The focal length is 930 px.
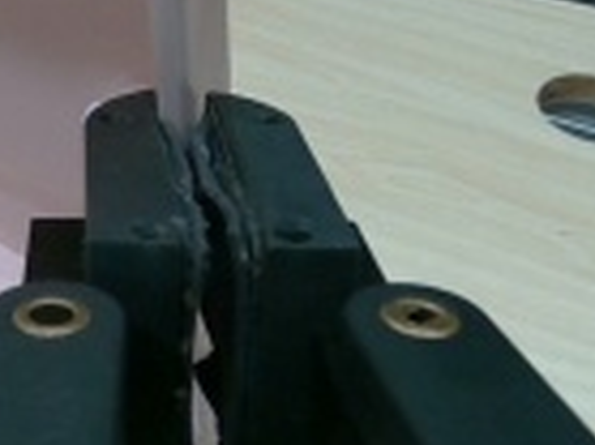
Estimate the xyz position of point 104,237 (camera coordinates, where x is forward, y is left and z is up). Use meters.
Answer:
(0.075, 0.016, -0.001)

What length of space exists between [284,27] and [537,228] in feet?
0.557

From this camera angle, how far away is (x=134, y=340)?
0.252 ft

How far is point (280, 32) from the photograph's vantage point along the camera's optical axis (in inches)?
19.56

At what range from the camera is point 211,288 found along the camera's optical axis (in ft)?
0.282

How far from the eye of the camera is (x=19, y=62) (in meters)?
0.154

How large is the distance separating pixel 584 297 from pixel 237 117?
1.048 feet

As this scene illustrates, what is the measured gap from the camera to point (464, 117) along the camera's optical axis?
461mm

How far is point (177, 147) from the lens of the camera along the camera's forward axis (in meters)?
0.099

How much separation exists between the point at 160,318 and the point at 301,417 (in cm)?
1.4

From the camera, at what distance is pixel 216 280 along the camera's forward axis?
85 millimetres

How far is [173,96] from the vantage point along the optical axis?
9.7 centimetres

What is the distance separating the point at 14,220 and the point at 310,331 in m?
0.118

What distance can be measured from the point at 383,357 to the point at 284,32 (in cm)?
44.3

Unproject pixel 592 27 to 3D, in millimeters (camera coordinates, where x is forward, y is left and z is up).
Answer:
(515, -150, 103)

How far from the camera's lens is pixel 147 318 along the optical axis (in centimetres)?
7.6

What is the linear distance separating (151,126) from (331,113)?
365mm

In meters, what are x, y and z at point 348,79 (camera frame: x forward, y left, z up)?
(0.475, -0.024, 0.072)
